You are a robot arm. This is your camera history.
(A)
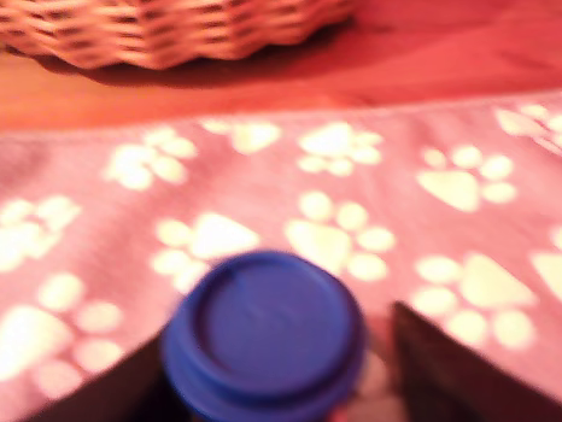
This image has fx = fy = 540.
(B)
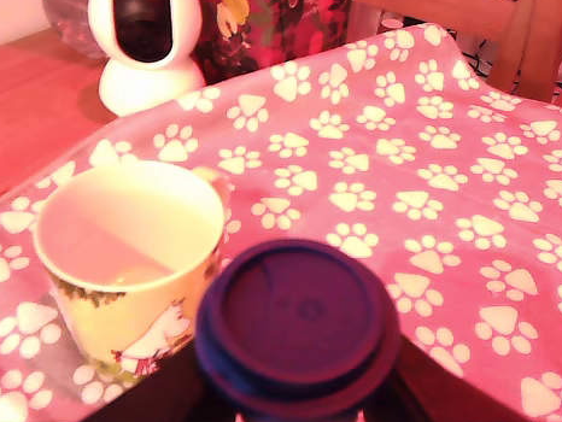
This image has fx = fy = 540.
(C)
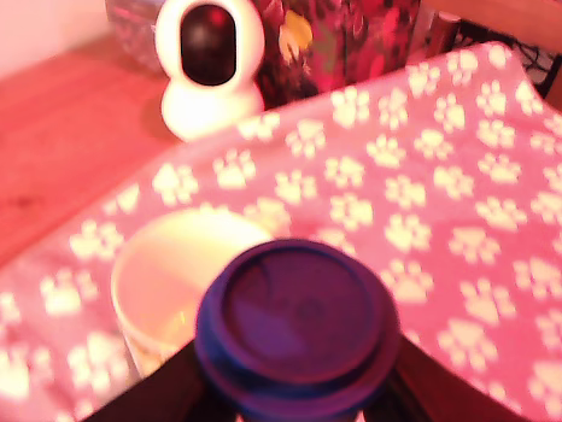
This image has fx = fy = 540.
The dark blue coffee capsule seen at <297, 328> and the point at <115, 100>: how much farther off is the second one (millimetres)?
about 393 mm

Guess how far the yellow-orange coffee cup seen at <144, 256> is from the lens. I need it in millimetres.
about 272 mm

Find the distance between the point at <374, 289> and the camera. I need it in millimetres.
about 89 mm

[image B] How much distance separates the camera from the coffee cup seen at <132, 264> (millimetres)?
about 305 mm

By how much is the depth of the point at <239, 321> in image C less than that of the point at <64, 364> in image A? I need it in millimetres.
47 mm

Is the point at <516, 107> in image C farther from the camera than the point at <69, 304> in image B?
yes

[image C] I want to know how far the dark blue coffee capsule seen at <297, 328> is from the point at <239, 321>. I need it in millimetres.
about 9 mm

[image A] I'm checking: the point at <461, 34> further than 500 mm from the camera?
no

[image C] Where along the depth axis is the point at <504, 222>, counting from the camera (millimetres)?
about 398 mm

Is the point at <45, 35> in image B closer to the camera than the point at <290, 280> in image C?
no

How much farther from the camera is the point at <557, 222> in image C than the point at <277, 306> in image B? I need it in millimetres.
314 mm

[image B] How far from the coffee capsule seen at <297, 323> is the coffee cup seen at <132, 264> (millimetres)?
about 236 mm

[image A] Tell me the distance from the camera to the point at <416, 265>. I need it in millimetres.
about 159 mm

